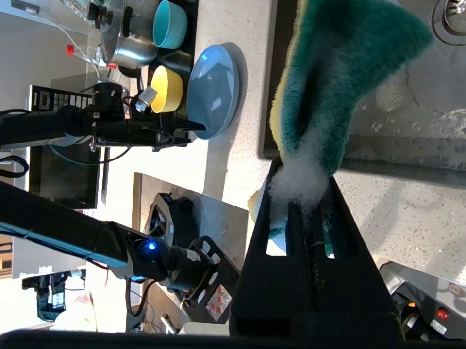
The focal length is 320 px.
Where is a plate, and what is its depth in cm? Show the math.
Location: (214, 76)
Endpoints: (207, 138), (219, 45)
Size in pixels = √((219 − 207)² + (138 − 45)²) = 94 px
Real size ≈ 20.0 cm
Depth = focal length × real size / size in pixels = 320 × 20.0 / 94 = 68.1 cm
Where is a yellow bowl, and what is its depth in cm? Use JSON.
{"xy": [167, 84], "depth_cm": 80.2}
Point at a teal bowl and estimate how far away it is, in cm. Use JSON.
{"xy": [171, 17], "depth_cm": 77.5}
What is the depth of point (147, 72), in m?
1.022
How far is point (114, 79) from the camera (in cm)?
122.3
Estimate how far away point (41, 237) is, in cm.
48.9
